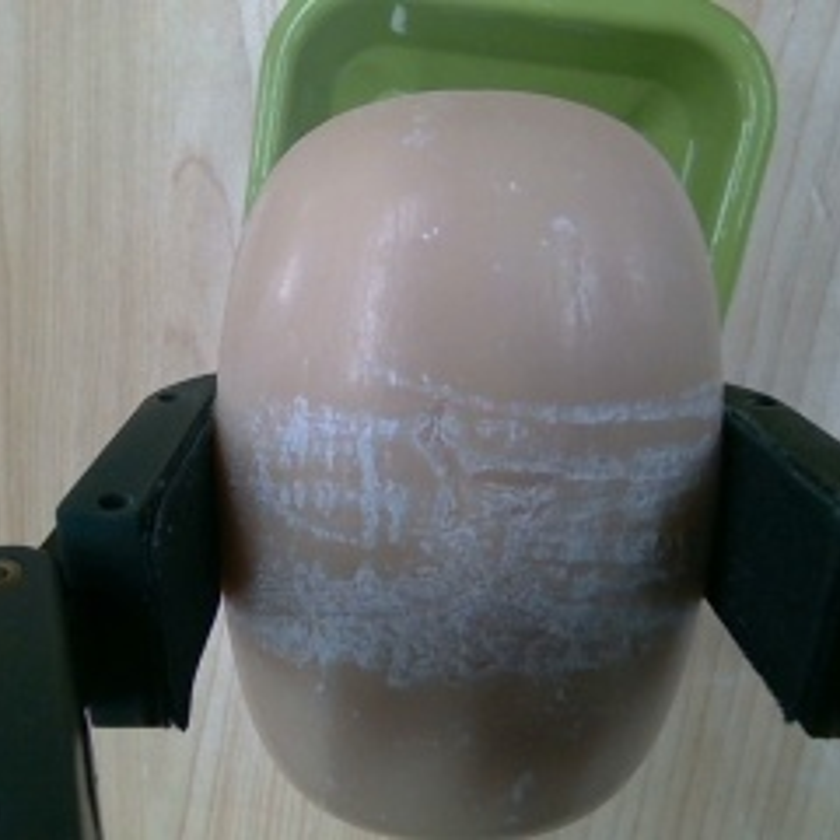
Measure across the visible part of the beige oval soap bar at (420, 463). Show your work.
Physical size ~ 4.8 cm
Endpoints: (222, 463), (712, 463)
Size in the image = 712 - 222 = 490 px
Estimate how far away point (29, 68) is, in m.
0.176
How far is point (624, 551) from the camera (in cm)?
7.0
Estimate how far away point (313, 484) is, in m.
0.068
